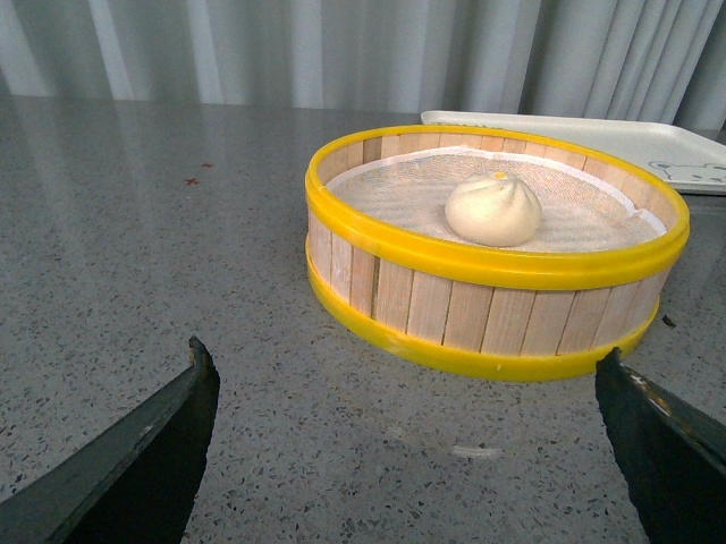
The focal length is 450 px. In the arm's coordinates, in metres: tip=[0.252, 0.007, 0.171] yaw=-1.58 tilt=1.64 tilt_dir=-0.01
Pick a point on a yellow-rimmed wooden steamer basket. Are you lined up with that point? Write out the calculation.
Yellow-rimmed wooden steamer basket: pixel (488, 307)
Going straight down, the gripper lands: below the image
Offset right in the image: about 0.044 m
Offset up in the image: about 0.081 m
Image right, in the arm's axes = (cos(yaw), sin(yaw)) = (cos(-1.58), sin(-1.58)) = (-0.009, -1.000)
Image up, in the arm's axes = (-sin(yaw), cos(yaw)) = (1.000, -0.009)
Move = offset right * image right + offset up * image up = 0.044 * (-0.009, -1.000) + 0.081 * (1.000, -0.009) = (0.081, -0.045) m
Goal = tip + move = (0.252, 0.007) + (0.081, -0.045) = (0.333, -0.038) m
Length of the move = sqrt(0.081^2 + (-0.045)^2) = 0.093 m
Lined up (within 0.02 m)? 0.093 >= 0.02, so no
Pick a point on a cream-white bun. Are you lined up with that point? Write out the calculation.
Cream-white bun: pixel (494, 209)
Going straight down, the gripper lands: below the image
Offset right in the image: about 0.068 m
Offset up in the image: about 0.175 m
Image right, in the arm's axes = (cos(yaw), sin(yaw)) = (cos(-1.58), sin(-1.58)) = (-0.009, -1.000)
Image up, in the arm's axes = (-sin(yaw), cos(yaw)) = (1.000, -0.009)
Move = offset right * image right + offset up * image up = 0.068 * (-0.009, -1.000) + 0.175 * (1.000, -0.009) = (0.174, -0.070) m
Goal = tip + move = (0.252, 0.007) + (0.174, -0.070) = (0.426, -0.063) m
Length of the move = sqrt(0.174^2 + (-0.070)^2) = 0.188 m
Lined up (within 0.02 m)? 0.188 >= 0.02, so no
